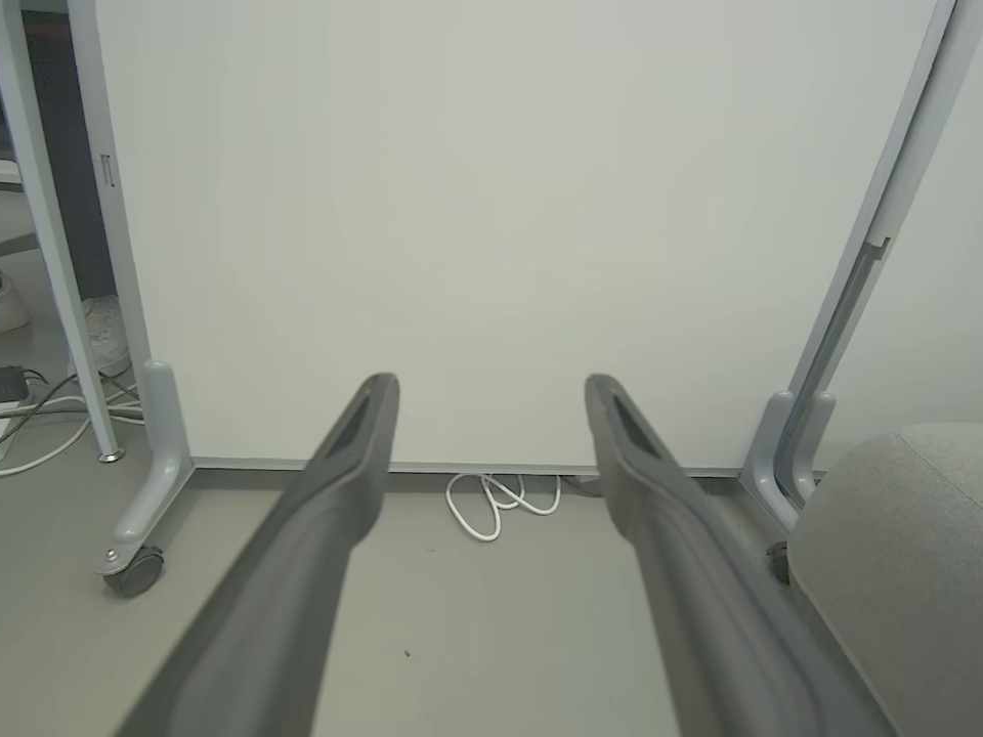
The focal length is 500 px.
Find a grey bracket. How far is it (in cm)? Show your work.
Location: (171, 459)
Opposite edges: (136, 552), (175, 379)
Size in the image = √((175 − 136)² + (552 − 379)²) = 177 px
Actual size ≈ 23.3 cm
Distance = focal length × actual size ÷ size in the image = 500 × 23.3 ÷ 177 = 65.8 cm
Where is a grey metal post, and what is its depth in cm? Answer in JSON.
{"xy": [800, 407], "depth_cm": 85.1}
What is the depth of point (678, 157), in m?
0.64
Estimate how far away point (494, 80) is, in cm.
57.6
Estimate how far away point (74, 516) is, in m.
0.73
